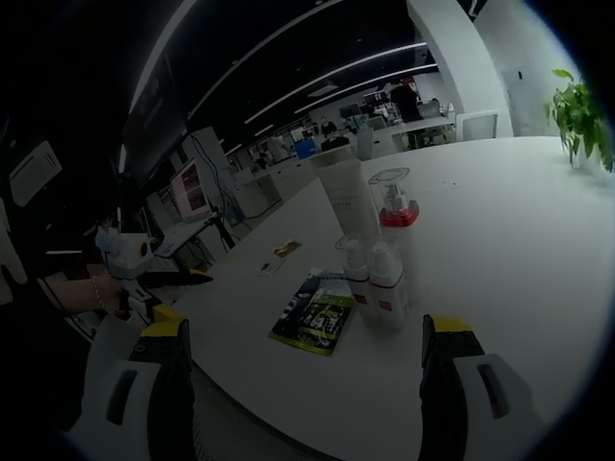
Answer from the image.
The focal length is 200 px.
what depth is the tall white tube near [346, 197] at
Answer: 22 centimeters from the camera.
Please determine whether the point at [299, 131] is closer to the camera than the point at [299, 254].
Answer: no
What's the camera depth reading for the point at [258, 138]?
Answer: I'd estimate 536 centimeters.
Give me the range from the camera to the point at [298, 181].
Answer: I'd estimate 295 centimeters.
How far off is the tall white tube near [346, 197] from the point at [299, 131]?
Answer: 604 centimeters or so.
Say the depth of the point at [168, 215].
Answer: Roughly 462 centimeters.
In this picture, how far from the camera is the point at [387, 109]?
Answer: It's 396 centimeters away.
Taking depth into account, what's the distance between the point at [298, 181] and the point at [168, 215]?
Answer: Somewhere around 397 centimeters.
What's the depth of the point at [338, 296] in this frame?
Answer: About 30 centimeters.
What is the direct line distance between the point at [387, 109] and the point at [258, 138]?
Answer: That's roughly 363 centimeters.
